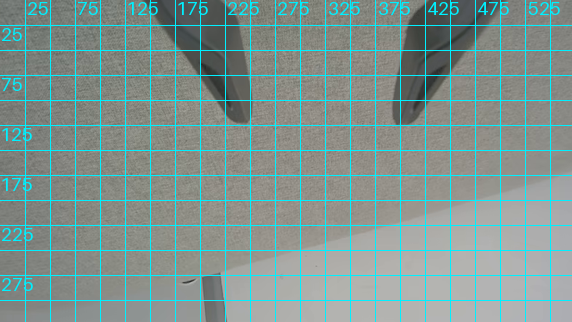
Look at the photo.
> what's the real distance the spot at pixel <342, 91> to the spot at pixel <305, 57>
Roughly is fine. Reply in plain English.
As the crow flies, the spot at pixel <342, 91> to the spot at pixel <305, 57> is 38 millimetres.
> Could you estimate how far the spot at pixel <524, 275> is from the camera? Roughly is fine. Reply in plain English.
From the viewpoint of this photo, the spot at pixel <524, 275> is 565 millimetres away.
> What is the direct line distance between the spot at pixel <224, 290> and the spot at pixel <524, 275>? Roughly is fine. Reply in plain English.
In the real scene, the spot at pixel <224, 290> and the spot at pixel <524, 275> are separated by 515 millimetres, point to point.
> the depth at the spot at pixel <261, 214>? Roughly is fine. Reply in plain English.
The spot at pixel <261, 214> is at a depth of 334 millimetres.
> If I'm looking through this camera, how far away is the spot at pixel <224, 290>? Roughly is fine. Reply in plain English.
Relative to the camera, the spot at pixel <224, 290> sits at a depth of 612 millimetres.
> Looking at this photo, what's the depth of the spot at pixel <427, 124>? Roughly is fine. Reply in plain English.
From the viewpoint of this photo, the spot at pixel <427, 124> is 284 millimetres away.
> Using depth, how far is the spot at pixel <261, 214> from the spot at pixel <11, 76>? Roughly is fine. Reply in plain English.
Taking depth into account, the spot at pixel <261, 214> and the spot at pixel <11, 76> are 203 millimetres apart.
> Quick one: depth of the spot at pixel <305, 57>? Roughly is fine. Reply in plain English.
The estimated depth of the spot at pixel <305, 57> from the camera is 216 millimetres.
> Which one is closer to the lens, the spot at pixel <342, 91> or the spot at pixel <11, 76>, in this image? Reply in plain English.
Of the spot at pixel <342, 91> and the spot at pixel <11, 76>, the camera is closer to the spot at pixel <11, 76>.
